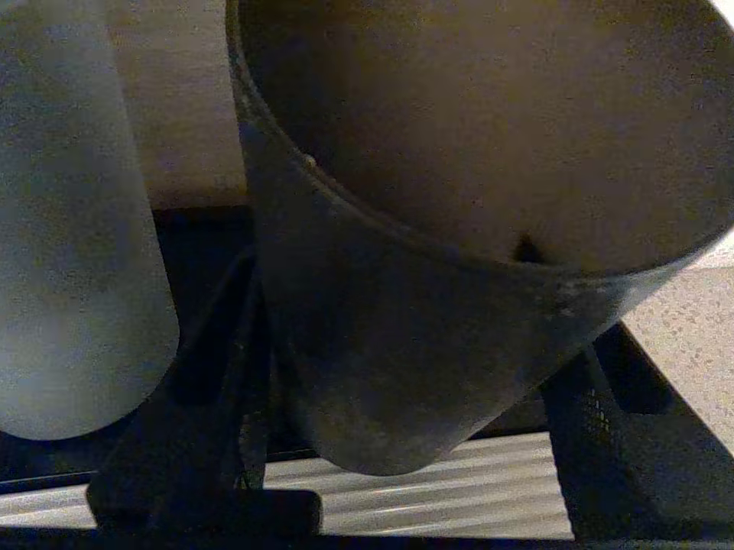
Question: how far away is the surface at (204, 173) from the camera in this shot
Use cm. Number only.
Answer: 20.6

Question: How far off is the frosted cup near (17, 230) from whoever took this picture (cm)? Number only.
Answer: 8.5

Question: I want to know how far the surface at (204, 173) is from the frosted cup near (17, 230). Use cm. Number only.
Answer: 12.5

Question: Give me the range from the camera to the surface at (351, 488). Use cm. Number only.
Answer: 13.6

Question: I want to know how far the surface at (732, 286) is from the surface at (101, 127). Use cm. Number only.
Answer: 32.9

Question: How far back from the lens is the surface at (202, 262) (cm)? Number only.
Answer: 18.8

